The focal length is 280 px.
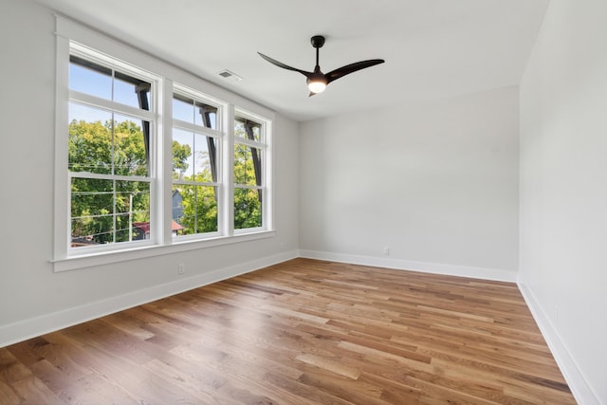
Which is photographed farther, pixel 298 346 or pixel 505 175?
pixel 505 175

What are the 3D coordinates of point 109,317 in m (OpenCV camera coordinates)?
(-1.94, 1.15, 2.80)

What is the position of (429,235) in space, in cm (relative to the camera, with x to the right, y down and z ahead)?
(210, 55, 468)

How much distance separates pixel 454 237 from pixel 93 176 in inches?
193

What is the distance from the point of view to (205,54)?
3273 mm

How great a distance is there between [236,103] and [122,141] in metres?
1.84

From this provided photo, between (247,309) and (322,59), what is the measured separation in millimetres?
2989

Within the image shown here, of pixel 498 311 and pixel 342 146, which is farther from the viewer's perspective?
pixel 342 146

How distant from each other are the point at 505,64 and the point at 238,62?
3.29 meters

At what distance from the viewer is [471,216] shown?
4.37 meters

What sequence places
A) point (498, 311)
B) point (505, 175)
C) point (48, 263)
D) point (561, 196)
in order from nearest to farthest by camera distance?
1. point (561, 196)
2. point (48, 263)
3. point (498, 311)
4. point (505, 175)

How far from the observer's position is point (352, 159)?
5418 mm

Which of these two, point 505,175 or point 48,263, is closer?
point 48,263

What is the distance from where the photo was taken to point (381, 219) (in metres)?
5.09

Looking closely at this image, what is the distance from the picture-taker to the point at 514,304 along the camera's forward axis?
3178 millimetres

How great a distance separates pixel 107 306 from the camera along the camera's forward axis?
2.88m

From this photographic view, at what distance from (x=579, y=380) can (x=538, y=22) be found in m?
2.97

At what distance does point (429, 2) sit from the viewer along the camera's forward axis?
239 centimetres

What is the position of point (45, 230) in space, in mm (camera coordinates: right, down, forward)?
(-2284, 252, 2486)

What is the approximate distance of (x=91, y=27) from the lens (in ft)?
9.16

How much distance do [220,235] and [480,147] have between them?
13.9 feet

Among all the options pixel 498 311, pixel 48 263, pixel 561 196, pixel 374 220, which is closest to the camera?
pixel 561 196

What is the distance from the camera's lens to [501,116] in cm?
419
